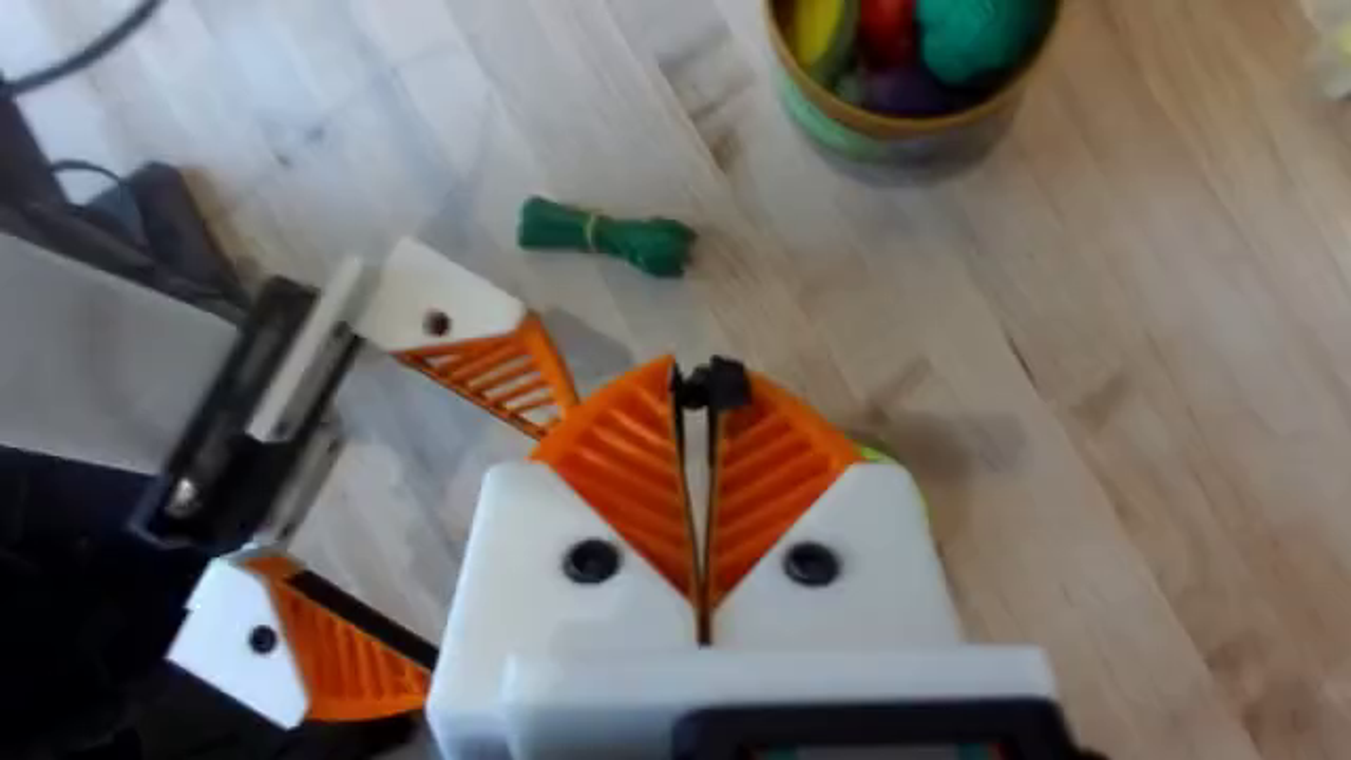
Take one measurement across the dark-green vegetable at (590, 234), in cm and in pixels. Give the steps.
Real span ≈ 10.0 cm
Edge pixels: (519, 222), (689, 252)
Apparent span = sqrt((689 - 519)^2 + (252 - 222)^2) = 173 px
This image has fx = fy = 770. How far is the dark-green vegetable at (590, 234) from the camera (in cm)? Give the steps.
Depth = focal length * real span / apparent span = 770 * 10.0 / 173 = 44.5 cm
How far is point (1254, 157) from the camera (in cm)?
44.9
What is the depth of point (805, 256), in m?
0.460
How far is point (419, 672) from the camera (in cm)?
27.3
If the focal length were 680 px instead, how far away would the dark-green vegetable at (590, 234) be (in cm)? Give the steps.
Depth = focal length * real span / apparent span = 680 * 10.0 / 173 = 39.3 cm
